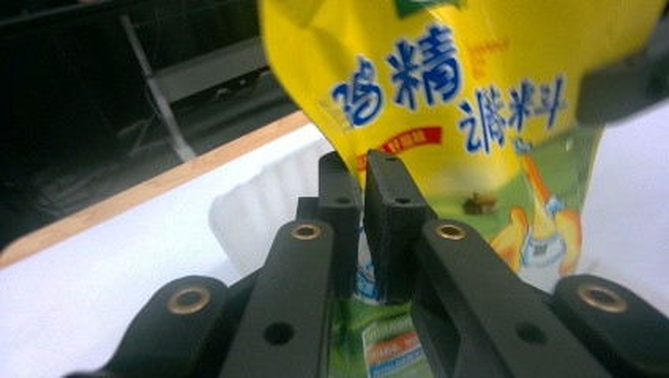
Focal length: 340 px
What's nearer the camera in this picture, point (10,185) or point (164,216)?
point (164,216)
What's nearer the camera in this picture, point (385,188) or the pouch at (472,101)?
point (385,188)
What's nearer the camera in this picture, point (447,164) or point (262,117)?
point (447,164)
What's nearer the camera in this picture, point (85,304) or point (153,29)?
point (85,304)
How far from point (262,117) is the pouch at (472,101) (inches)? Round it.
70
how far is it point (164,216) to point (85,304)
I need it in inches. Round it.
4
